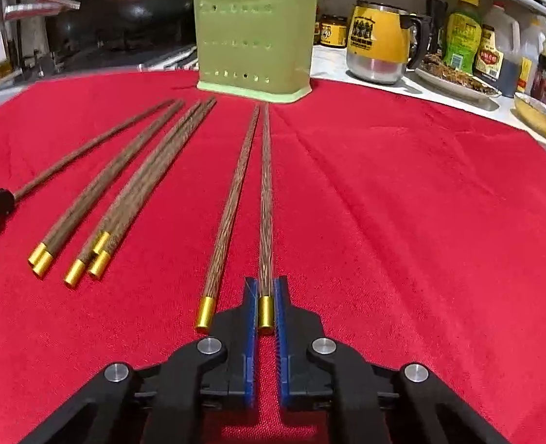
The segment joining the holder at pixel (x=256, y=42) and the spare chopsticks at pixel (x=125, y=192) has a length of 22.0 cm.
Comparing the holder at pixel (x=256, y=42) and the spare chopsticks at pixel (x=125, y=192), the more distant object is the holder.
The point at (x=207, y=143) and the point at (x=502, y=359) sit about 26.0 cm from each other.
